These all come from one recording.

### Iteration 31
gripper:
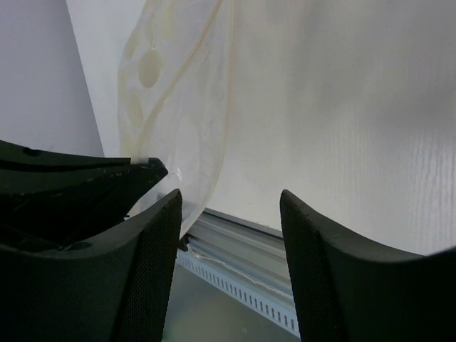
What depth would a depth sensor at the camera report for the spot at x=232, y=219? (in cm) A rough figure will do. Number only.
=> 42
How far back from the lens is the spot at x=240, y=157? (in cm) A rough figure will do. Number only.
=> 37

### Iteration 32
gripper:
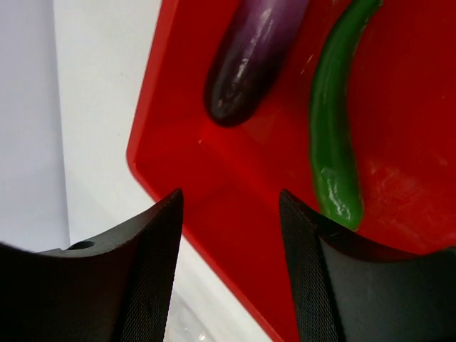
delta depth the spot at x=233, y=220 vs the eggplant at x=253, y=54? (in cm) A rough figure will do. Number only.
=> 6
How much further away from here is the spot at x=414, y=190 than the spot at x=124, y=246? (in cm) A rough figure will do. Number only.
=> 11
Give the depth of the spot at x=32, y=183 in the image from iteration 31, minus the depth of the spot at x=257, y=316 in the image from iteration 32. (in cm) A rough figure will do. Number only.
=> -6
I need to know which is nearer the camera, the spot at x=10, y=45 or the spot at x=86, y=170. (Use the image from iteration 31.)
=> spot at x=86, y=170

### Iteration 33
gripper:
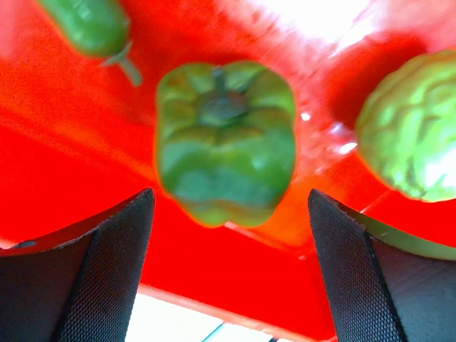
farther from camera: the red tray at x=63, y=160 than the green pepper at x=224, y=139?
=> Yes.

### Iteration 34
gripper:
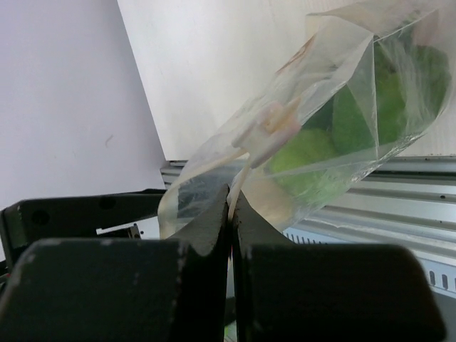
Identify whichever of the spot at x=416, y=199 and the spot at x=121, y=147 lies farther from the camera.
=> spot at x=121, y=147
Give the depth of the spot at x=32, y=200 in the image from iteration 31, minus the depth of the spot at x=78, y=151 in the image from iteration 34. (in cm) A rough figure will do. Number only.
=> -57
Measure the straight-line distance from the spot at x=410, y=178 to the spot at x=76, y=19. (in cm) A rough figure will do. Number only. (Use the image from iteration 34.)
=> 82
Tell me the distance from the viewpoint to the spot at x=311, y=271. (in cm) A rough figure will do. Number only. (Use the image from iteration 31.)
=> 11
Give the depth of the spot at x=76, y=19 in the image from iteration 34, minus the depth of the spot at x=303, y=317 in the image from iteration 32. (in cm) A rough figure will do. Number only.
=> 61
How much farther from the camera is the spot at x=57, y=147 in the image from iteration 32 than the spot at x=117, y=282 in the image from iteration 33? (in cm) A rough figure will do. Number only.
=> 44
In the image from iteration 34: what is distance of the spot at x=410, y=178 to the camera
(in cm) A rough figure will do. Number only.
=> 29
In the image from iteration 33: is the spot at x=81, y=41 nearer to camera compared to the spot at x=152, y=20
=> Yes.
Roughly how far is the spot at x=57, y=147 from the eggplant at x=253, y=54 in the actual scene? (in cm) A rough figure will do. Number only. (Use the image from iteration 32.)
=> 51
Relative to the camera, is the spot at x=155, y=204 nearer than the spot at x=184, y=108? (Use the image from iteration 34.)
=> Yes.
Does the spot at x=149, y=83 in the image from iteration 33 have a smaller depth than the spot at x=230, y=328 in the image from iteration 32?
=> Yes.
